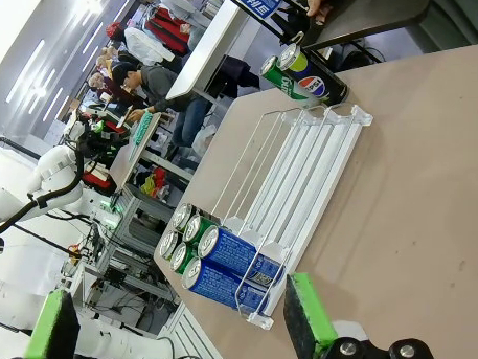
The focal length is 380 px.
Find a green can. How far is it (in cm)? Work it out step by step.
Position in the image: (271, 71)
Opposite edges: (265, 61), (308, 106)
Apparent size = sqrt((308 - 265)**2 + (106 - 61)**2) = 62 px
True size ~ 12.5 cm
Depth = focal length * true size / apparent size = 380 * 12.5 / 62 = 76.6 cm
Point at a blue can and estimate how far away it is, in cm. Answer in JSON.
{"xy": [220, 246], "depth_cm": 53.6}
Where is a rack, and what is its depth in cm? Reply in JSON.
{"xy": [282, 181], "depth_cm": 71.6}
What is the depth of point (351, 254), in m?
0.481
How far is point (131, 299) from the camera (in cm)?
323.9
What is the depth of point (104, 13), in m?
4.765
